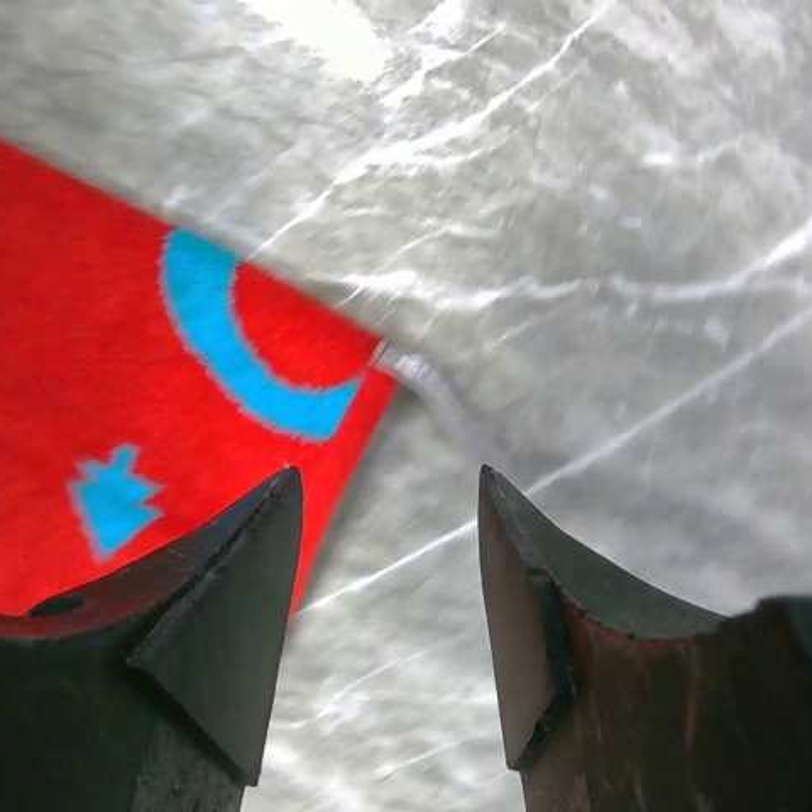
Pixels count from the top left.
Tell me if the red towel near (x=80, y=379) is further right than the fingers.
No

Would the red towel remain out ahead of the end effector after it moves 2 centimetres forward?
Yes

